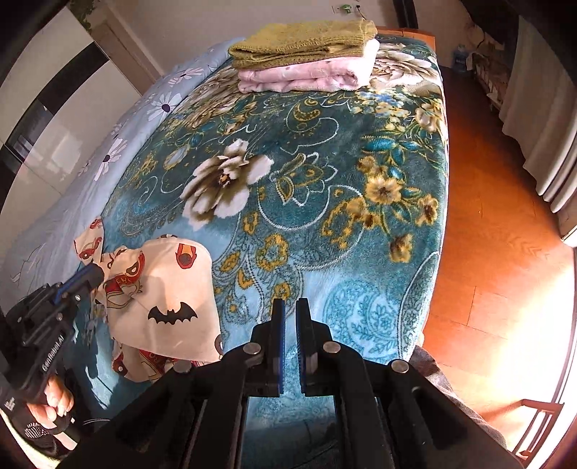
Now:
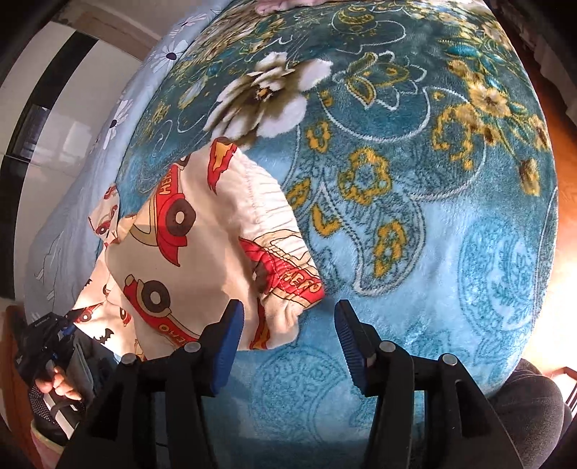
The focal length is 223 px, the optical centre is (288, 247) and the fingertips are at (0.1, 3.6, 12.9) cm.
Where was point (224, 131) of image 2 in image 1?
[194, 204]
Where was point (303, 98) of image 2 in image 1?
[247, 191]
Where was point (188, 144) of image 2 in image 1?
[167, 205]
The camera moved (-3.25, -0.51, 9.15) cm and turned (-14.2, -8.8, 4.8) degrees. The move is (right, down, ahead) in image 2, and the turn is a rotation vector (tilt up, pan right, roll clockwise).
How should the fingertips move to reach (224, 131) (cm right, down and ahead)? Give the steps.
Match in image 1: (194, 204)
Lens distortion: too large to triangulate
Estimated depth ≈ 20.7 cm
Right of the camera ≈ -6.8 cm
Down from the camera ≈ -12.4 cm
Offset = (right, down, depth) − fingertips = (-6.8, -12.4, 20.7) − (0.1, 3.6, 12.9) = (-6.9, -16.0, 7.8) cm
Is that point where the fingertips would close? no
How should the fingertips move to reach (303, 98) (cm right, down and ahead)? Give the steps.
Match in image 1: (247, 191)
Lens distortion: too large to triangulate
Estimated depth ≈ 16.3 cm
Right of the camera ≈ 1.3 cm
Down from the camera ≈ -13.1 cm
Offset = (right, down, depth) − fingertips = (1.3, -13.1, 16.3) − (0.1, 3.6, 12.9) = (1.2, -16.7, 3.4) cm
Is that point where the fingertips would close? no
